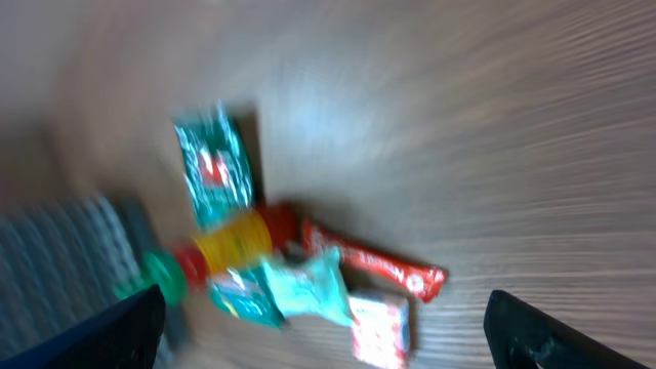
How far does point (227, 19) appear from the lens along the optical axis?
14.57 inches

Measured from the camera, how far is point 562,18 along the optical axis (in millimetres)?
202

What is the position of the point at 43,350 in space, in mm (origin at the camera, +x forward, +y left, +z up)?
(60, 51, -30)

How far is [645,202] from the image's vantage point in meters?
0.200

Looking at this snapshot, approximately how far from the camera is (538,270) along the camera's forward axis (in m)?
0.245

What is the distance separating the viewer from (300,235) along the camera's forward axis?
1.249 feet

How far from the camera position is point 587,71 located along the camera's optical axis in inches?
7.90

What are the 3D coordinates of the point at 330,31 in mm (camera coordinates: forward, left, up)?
(298, -5, 137)

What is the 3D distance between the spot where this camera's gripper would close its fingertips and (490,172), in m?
0.202

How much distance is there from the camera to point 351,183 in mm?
325

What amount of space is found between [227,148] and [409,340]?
0.290 m

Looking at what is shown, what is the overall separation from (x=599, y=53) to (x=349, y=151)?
19.1cm

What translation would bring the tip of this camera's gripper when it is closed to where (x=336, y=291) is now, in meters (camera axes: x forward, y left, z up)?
(0.234, -0.012, -0.072)

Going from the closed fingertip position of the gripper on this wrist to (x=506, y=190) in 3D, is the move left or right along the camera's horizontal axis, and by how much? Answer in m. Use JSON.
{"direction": "right", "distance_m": 0.135}

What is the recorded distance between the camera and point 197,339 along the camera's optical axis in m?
0.624

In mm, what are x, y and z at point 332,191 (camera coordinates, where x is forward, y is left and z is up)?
(342, -8, -8)

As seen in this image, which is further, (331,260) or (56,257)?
(56,257)

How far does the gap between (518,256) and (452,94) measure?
0.435 feet

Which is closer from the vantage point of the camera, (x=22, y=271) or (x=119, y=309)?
(x=119, y=309)

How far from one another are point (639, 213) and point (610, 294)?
0.195 ft

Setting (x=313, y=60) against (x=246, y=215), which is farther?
(x=246, y=215)

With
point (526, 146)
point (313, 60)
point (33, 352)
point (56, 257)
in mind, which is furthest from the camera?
point (56, 257)

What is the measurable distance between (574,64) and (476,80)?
57mm

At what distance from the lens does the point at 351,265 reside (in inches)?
13.75

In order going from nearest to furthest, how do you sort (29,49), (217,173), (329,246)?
(329,246), (217,173), (29,49)

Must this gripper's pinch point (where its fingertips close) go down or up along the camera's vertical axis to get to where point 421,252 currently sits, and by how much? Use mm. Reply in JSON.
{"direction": "down", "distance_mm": 27}

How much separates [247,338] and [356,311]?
0.267 meters
